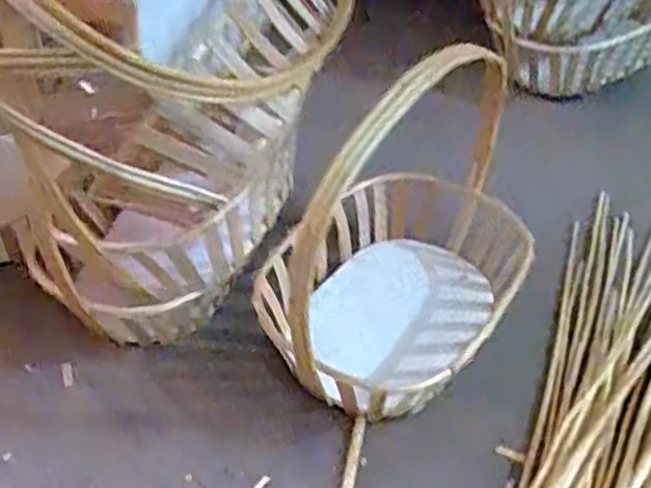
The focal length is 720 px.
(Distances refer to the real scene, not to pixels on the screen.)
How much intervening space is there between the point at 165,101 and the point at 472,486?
56.0cm

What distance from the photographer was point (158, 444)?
868mm

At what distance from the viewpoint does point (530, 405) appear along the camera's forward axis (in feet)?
3.012

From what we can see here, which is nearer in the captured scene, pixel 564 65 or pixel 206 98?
pixel 206 98

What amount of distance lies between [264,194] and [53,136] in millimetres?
309

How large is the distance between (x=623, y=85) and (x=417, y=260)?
0.647m

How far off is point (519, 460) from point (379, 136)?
0.444m

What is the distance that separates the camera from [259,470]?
843 millimetres

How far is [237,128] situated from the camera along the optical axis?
2.288ft

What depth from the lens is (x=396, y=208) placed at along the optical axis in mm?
1110

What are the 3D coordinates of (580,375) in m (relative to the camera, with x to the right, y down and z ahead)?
(0.322, 0.166, 0.919)

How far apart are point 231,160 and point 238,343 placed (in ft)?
1.042

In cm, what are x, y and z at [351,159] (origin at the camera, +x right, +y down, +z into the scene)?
(2.5, -8.1, 68.6)

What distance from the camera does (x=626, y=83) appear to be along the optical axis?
55.46 inches

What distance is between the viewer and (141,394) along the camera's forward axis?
0.926 m

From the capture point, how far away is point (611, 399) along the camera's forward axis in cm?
88.4

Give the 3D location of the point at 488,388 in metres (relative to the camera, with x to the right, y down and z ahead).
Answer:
(0.209, 0.186, 0.932)

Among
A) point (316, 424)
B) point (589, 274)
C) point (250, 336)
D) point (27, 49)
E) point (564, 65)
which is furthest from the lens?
point (564, 65)

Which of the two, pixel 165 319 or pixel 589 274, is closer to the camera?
pixel 165 319

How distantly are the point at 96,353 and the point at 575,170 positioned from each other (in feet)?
3.285

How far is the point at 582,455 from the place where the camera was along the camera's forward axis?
0.831m

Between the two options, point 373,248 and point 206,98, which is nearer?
point 206,98

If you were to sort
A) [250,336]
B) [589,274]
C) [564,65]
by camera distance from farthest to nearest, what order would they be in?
[564,65] → [589,274] → [250,336]
